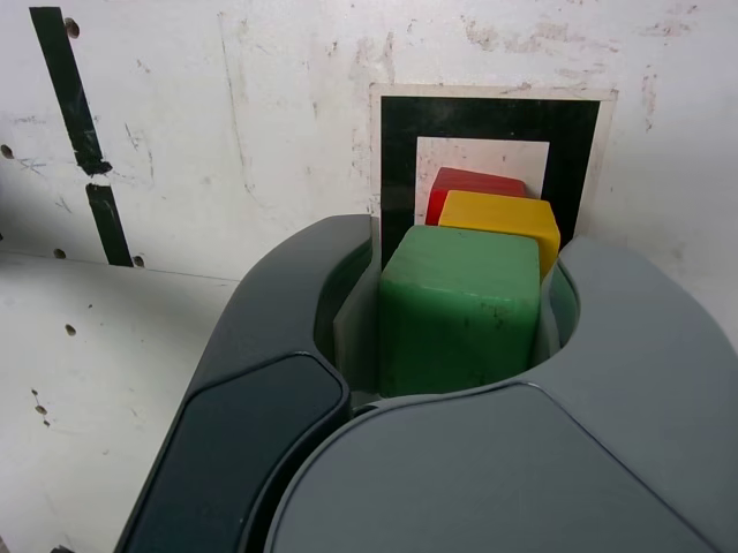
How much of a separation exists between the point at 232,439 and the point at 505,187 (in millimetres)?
173

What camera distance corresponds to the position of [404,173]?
0.744ft

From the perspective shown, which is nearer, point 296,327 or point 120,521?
point 296,327

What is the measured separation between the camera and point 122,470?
16.09 inches

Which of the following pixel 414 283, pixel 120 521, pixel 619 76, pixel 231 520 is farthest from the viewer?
pixel 120 521

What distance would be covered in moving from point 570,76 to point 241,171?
6.64 inches

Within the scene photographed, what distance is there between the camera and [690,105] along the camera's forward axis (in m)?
0.18

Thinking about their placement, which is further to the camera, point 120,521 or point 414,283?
point 120,521

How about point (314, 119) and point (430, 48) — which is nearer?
point (430, 48)

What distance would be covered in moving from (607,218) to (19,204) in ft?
1.19

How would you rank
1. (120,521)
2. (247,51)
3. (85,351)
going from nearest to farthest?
1. (247,51)
2. (85,351)
3. (120,521)

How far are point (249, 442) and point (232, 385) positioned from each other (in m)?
0.01

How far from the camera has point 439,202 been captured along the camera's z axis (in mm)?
185

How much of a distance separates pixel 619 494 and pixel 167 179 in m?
0.27

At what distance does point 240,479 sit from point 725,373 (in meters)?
0.07

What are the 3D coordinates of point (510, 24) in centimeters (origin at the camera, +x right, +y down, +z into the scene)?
(6.1, -10.6, 18.7)

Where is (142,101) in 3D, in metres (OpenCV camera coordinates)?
(-0.123, -0.096, 0.245)

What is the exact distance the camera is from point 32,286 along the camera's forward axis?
33.5cm

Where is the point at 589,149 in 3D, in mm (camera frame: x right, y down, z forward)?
(101, -57, 201)

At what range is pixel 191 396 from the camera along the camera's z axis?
71 mm

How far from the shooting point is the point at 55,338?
13.94 inches

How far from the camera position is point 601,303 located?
0.261 ft

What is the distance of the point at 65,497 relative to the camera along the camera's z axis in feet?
1.50
